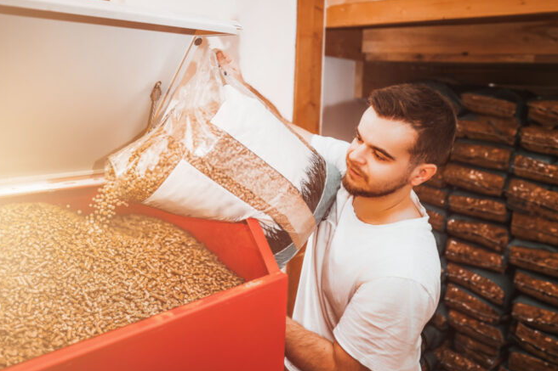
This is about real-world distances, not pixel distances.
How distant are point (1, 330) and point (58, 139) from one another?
582 millimetres

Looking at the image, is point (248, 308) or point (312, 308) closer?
point (248, 308)

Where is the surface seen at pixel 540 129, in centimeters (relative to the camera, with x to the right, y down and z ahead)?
(115, -25, 174)

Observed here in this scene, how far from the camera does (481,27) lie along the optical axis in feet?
6.02

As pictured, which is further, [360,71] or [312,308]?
[360,71]

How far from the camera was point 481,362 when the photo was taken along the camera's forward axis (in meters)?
2.08

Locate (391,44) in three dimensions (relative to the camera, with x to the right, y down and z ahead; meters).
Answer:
(0.59, -0.74, 2.08)

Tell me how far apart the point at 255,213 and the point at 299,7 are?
1195mm

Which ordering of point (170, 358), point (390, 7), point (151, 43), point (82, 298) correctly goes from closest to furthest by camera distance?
point (170, 358), point (82, 298), point (151, 43), point (390, 7)

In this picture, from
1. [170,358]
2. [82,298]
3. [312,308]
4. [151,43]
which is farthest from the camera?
[312,308]

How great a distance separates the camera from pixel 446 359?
86.3 inches

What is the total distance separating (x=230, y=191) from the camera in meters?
0.88

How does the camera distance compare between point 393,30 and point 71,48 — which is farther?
point 393,30

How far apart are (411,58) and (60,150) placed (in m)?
1.76

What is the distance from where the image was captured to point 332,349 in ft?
3.35

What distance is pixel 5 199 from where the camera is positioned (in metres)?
1.09

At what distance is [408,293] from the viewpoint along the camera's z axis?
0.98 m

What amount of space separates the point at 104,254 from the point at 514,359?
205 centimetres

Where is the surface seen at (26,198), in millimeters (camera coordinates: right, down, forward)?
(-746, 38, 1126)

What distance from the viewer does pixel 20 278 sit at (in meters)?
0.81

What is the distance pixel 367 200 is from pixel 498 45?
1.19m

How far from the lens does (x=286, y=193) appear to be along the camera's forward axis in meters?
0.93

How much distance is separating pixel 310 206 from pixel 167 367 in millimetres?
517
